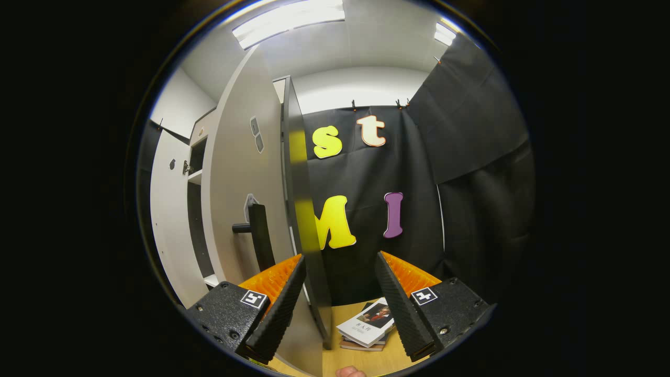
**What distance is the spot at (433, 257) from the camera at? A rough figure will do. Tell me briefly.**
The range from the camera to the spot at (433, 257) is 34 inches.

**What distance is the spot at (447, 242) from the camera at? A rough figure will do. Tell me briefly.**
The range from the camera to the spot at (447, 242) is 32 inches.

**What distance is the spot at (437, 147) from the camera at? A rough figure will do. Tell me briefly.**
The range from the camera to the spot at (437, 147) is 31 inches.

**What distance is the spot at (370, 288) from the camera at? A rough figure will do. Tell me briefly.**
The range from the camera to the spot at (370, 288) is 34 inches.

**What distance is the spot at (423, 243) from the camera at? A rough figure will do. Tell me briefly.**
The range from the camera to the spot at (423, 243) is 34 inches.

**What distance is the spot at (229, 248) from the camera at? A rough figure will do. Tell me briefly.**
The range from the camera to the spot at (229, 248) is 4 inches.

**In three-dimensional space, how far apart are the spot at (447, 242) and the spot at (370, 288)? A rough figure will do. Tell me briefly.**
Measured point to point, the spot at (447, 242) and the spot at (370, 288) are 24 inches apart.

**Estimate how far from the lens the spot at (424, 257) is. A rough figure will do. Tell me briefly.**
The camera sees the spot at (424, 257) at a depth of 34 inches.

